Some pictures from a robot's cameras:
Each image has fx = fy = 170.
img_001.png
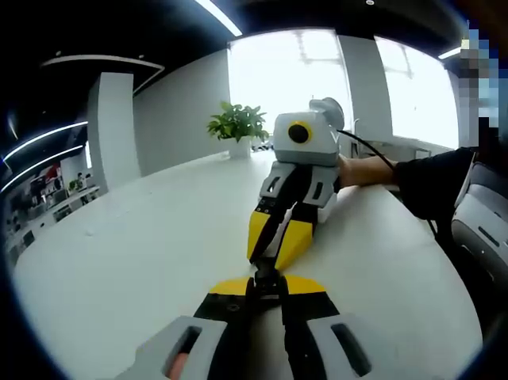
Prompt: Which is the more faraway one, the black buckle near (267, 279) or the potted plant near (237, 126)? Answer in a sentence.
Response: The potted plant, it's more distant.

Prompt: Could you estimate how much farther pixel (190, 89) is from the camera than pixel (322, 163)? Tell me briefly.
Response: 204.8 cm behind.

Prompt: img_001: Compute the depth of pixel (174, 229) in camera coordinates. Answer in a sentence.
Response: It's roughly 23.2 cm from the lens.

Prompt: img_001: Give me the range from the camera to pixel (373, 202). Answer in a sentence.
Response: I'd estimate 23.8 cm.

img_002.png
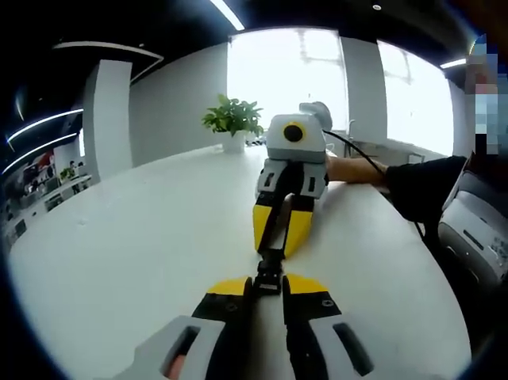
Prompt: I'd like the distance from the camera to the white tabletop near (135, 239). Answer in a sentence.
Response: Its depth is about 18.3 cm.

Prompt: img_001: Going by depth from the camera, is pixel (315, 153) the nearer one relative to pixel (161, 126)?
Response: Yes

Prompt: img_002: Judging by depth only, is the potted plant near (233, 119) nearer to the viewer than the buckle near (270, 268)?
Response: No

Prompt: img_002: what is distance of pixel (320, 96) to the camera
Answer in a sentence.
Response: That's 191.6 cm.

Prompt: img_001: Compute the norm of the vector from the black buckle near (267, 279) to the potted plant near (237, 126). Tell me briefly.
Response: Around 90.8 cm.

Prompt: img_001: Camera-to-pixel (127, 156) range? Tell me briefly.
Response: Maybe 211.5 cm.

